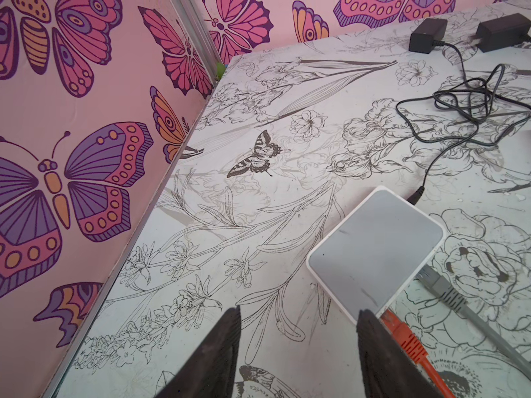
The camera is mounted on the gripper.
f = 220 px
(1) What is the longest measurement of the small white switch?
Solution: 4 in.
(2) Can you estimate how far the orange plug at (405, 339) is from the flower-printed table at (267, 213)?
Solution: 7 in.
(3) How far is the grey plug at (436, 279) from where the picture was taken?
Solution: 7 in.
(4) Camera-to-small white switch range?
Solution: 7 in.
(5) Is the orange plug at (405, 339) or is the flower-printed table the farther one from the camera?
Solution: The flower-printed table.
